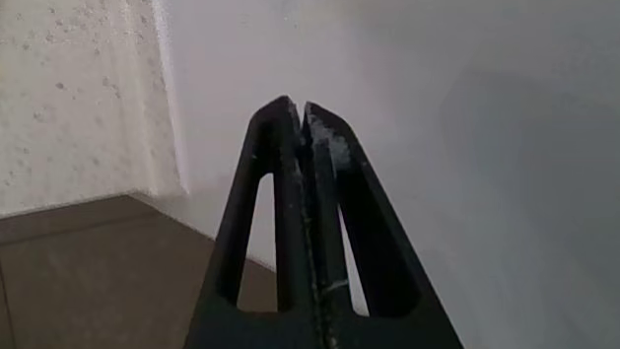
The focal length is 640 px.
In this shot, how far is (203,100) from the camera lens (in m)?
0.280

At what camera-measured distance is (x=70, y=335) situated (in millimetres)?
1194

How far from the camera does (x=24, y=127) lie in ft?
0.956

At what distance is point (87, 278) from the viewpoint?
1.232 metres

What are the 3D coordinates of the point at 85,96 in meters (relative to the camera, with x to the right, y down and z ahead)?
(-0.112, -0.039, 0.303)

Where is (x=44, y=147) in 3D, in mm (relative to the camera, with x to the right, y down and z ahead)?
(-130, -13, 296)

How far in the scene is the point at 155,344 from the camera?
1240mm

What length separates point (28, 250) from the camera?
1.216m

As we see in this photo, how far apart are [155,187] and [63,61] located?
0.252 ft

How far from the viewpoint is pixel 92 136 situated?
0.305 m

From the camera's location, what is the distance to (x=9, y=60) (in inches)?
11.33

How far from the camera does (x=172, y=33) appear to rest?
0.291m

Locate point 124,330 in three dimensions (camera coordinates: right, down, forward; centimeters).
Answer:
(-36.9, 30.8, 122.7)

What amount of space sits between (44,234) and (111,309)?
20.3 centimetres

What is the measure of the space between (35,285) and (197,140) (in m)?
1.061
